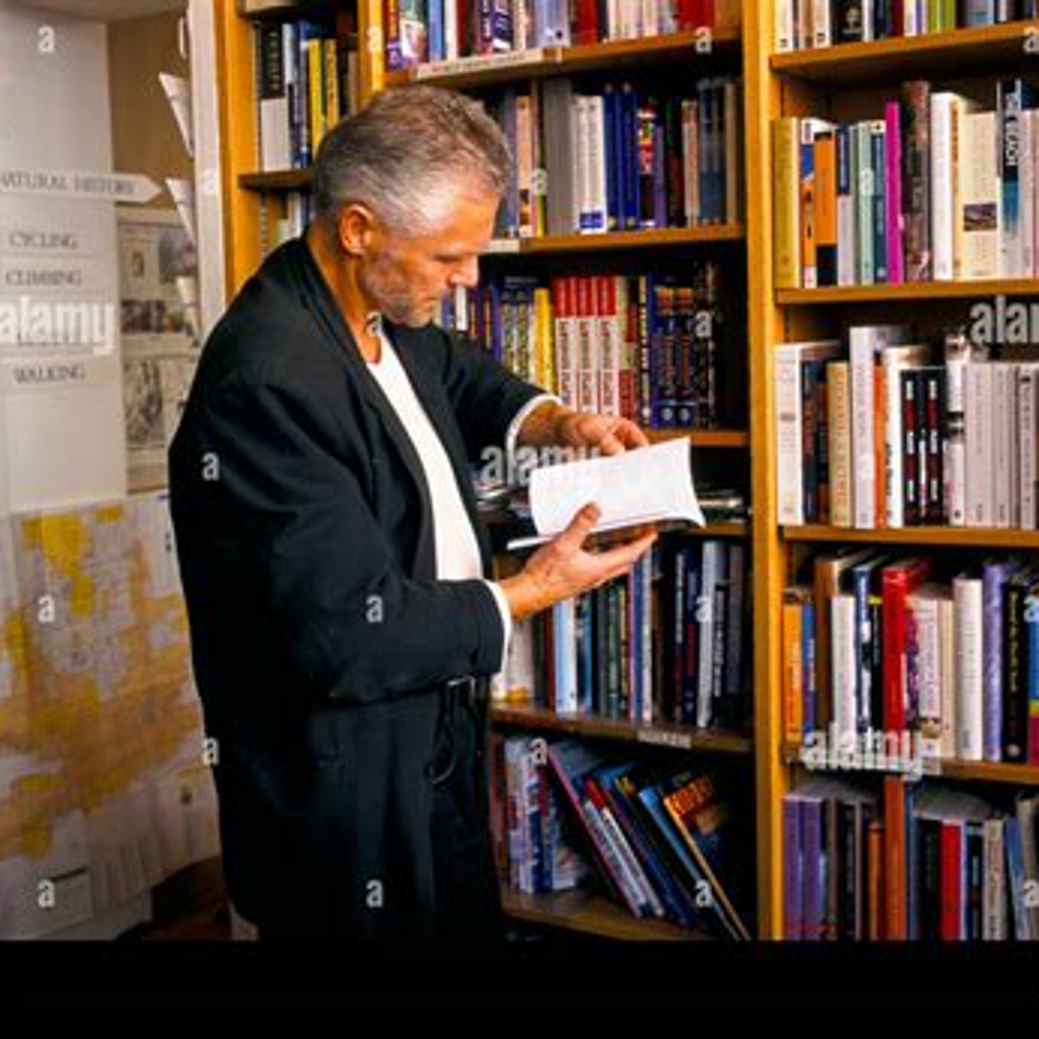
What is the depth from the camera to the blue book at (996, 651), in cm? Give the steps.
Opposite edges: (996, 563), (988, 761)
Actual span parallel to the image plane ≈ 29.0 cm
Apparent span = √((996 − 988)² + (761 − 563)²) = 198 px
Focal length ≈ 1470 px
Distance = focal length × actual span / apparent span = 1470 × 29.0 / 198 = 215.3 cm
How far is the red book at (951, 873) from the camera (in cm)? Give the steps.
Opposite edges: (953, 819), (953, 941)
Actual span parallel to the image plane ≈ 18.2 cm
Apparent span = 941 − 819 = 122 px
Distance = focal length × actual span / apparent span = 1470 × 18.2 / 122 = 219.3 cm
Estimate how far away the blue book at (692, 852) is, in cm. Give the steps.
Opposite edges: (688, 778), (730, 938)
Actual span parallel to the image plane ≈ 27.2 cm
Apparent span = √((730 − 688)² + (938 − 778)²) = 165 px
Distance = focal length × actual span / apparent span = 1470 × 27.2 / 165 = 242.3 cm
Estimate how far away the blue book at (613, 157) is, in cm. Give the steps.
Opposite edges: (612, 89), (615, 228)
Actual span parallel to the image plane ≈ 22.9 cm
Apparent span = √((615 − 612)² + (228 − 89)²) = 139 px
Distance = focal length × actual span / apparent span = 1470 × 22.9 / 139 = 242.2 cm
